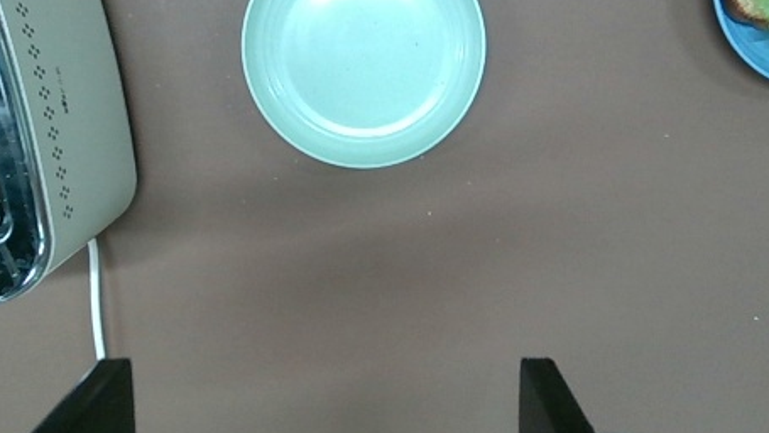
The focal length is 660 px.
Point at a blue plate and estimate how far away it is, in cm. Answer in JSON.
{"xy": [362, 36], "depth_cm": 55.2}
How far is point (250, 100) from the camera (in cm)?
56.7
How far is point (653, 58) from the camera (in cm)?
56.4
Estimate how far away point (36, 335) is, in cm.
60.2
